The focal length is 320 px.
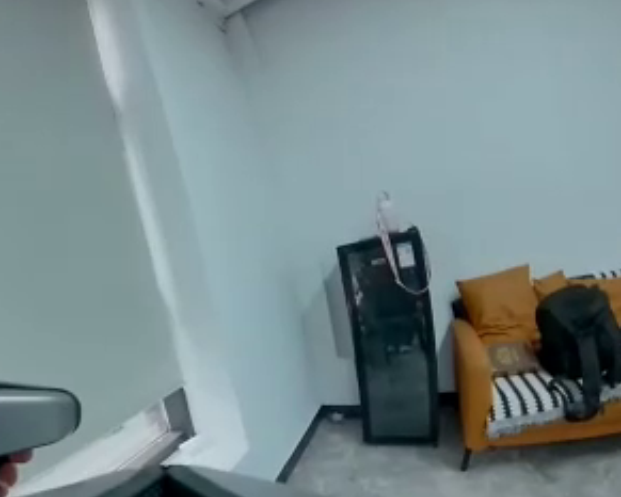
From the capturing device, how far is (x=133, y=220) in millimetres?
1025

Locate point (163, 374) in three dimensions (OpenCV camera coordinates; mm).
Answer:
(-489, 440, 980)

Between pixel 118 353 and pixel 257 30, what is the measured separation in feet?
6.699

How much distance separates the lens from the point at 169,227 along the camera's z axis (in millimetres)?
1056

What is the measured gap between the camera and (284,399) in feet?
4.720

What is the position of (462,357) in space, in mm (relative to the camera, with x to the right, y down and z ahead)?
(669, 432, 1396)

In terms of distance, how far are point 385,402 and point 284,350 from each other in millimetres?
554

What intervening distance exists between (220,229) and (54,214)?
0.606 m

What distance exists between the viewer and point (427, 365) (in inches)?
58.82

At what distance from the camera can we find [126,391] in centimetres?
81.0

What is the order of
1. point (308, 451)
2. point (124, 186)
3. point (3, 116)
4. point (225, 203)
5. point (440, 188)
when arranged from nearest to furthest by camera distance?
point (3, 116), point (124, 186), point (225, 203), point (308, 451), point (440, 188)

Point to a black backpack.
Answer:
(579, 335)

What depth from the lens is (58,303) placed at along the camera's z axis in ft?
2.183

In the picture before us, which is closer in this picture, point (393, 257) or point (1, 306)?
point (1, 306)

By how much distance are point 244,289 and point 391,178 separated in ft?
3.369

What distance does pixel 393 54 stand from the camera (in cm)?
176.7

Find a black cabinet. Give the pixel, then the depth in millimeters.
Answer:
(393, 308), 1526 millimeters

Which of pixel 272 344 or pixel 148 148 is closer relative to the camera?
pixel 148 148

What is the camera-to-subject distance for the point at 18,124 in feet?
2.142
